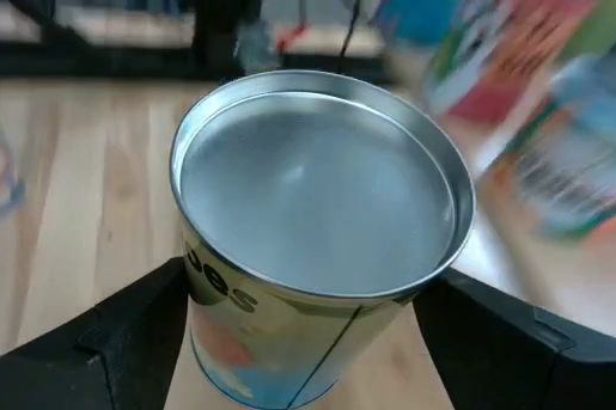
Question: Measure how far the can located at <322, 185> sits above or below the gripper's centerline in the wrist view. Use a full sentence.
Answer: The vertical component of the can located at <322, 185>'s offset from the gripper axis, in the wrist image, is 30 millimeters up.

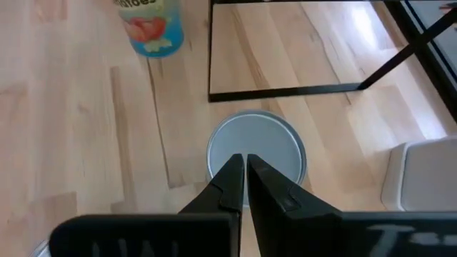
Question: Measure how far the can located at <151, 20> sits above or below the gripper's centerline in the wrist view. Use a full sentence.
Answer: The vertical component of the can located at <151, 20>'s offset from the gripper axis, in the wrist image, is 75 millimeters up.

